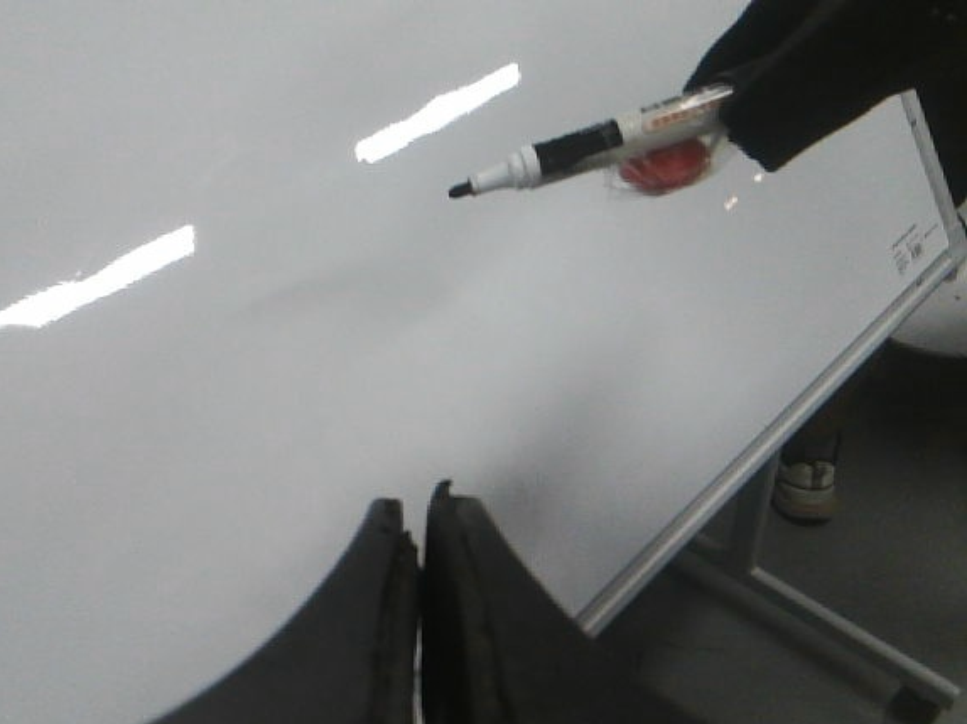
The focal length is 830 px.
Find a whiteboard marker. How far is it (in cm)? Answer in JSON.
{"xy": [687, 117], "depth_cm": 26.4}
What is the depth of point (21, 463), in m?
0.328
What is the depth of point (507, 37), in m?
0.463
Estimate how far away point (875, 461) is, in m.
1.586
